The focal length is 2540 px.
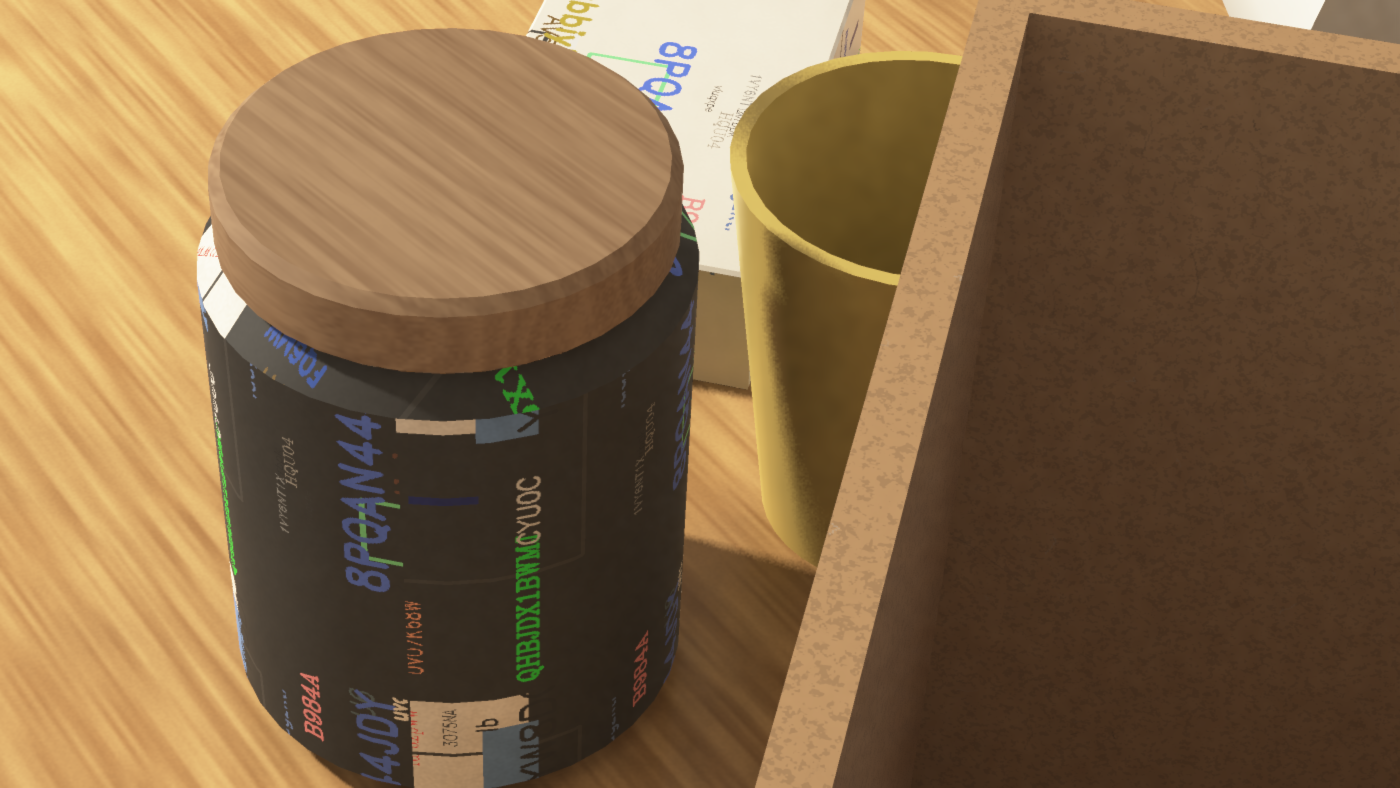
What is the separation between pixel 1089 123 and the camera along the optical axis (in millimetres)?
351

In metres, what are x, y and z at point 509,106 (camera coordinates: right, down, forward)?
(-0.031, -0.047, 0.416)

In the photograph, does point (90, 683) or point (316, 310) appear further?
point (90, 683)

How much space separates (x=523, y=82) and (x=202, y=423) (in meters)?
0.138

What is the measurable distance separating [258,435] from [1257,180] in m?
0.162

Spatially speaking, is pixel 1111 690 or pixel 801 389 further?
pixel 801 389

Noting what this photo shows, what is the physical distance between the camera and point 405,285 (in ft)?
1.249

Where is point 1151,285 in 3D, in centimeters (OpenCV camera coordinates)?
(6.5, -1.6, 36.7)

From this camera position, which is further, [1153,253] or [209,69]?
[209,69]

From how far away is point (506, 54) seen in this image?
427mm

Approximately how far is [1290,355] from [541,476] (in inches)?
4.60

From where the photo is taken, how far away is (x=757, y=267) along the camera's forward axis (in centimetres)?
45.5

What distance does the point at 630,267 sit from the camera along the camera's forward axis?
1.282ft

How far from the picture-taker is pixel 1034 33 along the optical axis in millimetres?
344

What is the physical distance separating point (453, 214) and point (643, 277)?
3.1 cm

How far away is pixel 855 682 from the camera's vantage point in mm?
251

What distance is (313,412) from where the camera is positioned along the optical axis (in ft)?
1.289
